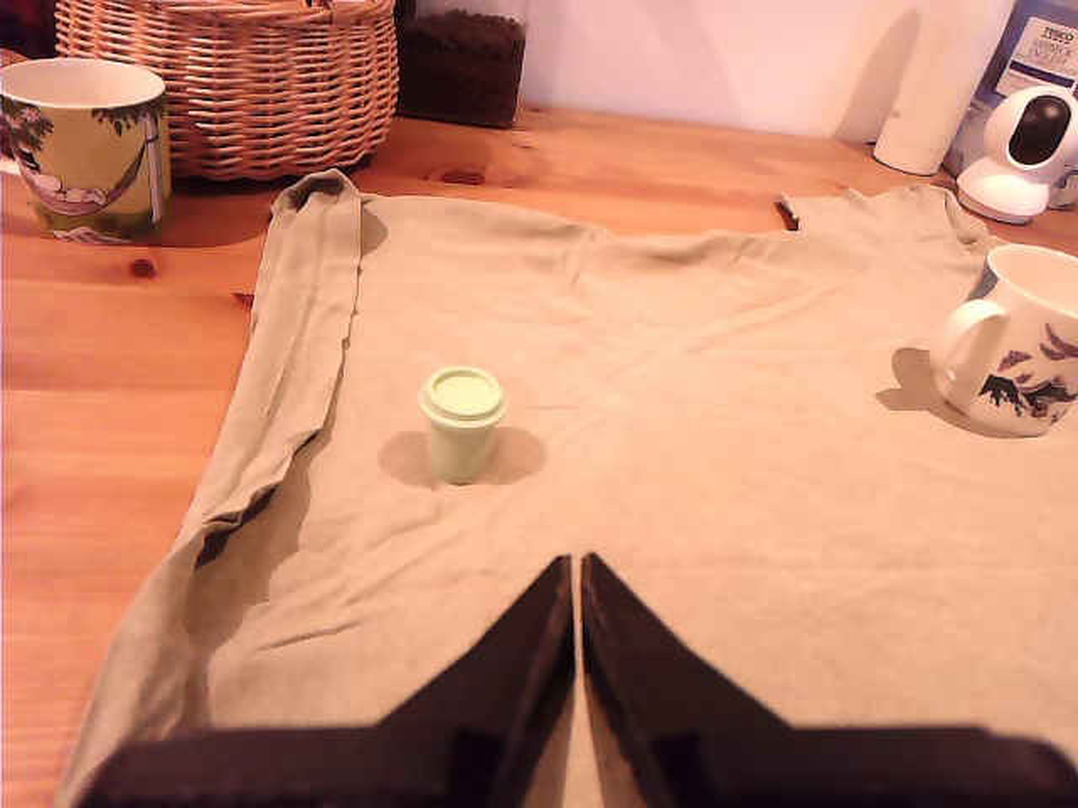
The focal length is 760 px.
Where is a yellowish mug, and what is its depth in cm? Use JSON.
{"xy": [86, 143], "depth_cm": 39.1}
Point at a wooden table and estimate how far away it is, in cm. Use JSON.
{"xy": [103, 404], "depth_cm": 33.2}
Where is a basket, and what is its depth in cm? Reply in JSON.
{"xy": [238, 86], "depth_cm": 45.8}
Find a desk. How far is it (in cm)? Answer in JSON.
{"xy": [103, 556], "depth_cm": 27.1}
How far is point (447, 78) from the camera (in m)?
0.67
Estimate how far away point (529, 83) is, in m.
0.77
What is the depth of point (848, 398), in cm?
42.6
